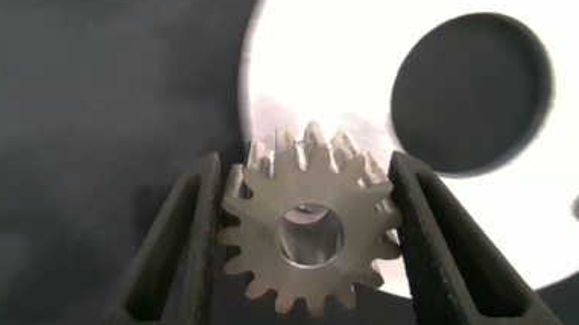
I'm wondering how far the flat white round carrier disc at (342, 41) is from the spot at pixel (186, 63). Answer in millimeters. 50mm
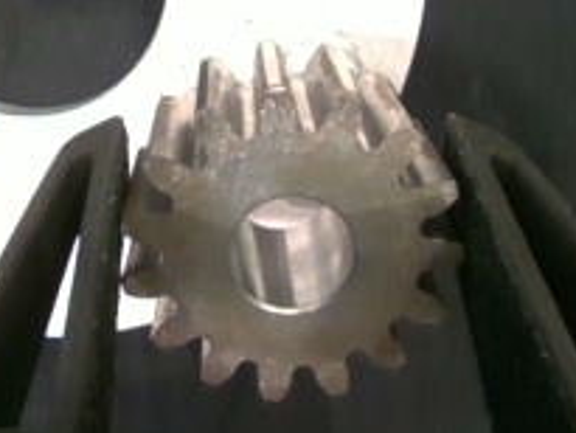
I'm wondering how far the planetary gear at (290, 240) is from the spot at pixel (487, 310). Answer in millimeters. 28mm
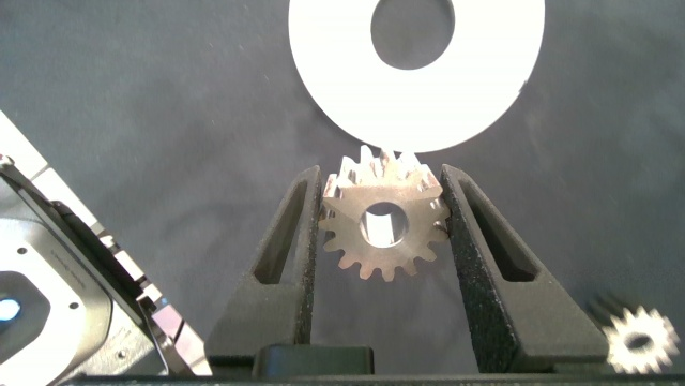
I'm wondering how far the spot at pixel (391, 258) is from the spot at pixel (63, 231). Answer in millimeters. 338mm
